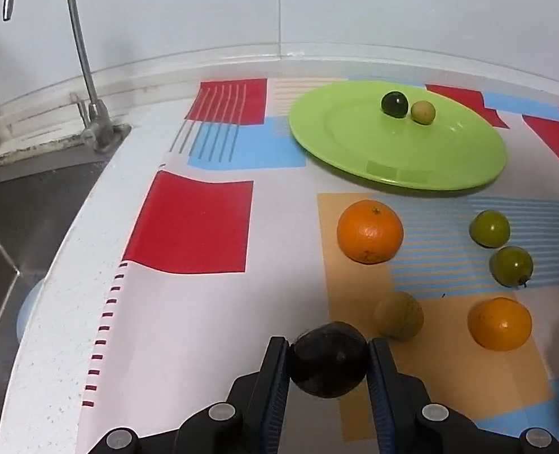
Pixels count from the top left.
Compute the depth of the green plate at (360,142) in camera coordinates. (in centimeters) about 31.5 cm
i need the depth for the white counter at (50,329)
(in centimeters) about 19.1 cm
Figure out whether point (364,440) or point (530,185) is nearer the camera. point (364,440)
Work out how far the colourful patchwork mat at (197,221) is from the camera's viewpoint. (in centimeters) about 25.0 cm
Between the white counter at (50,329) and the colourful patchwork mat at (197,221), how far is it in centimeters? about 13.3 cm
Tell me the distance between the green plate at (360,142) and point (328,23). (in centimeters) about 18.9 cm
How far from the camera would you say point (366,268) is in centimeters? about 21.2 cm
